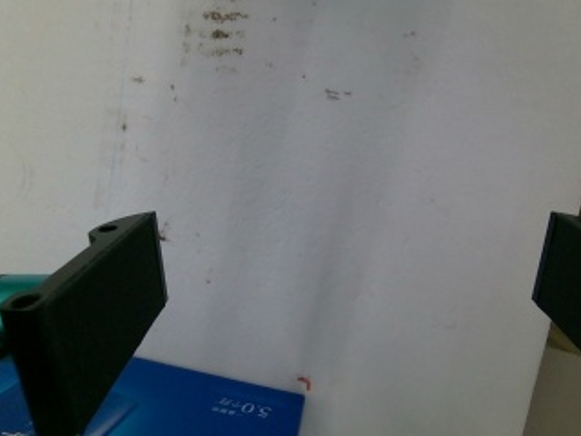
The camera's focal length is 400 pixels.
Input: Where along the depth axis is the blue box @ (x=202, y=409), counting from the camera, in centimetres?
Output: 23.5
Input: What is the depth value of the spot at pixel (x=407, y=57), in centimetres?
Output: 23.7
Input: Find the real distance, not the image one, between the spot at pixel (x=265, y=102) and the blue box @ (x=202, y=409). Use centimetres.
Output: 19.0
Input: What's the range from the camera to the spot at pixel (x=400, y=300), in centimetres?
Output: 25.0
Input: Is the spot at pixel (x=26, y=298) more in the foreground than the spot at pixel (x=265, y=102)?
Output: yes
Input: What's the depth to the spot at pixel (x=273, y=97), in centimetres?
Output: 25.0
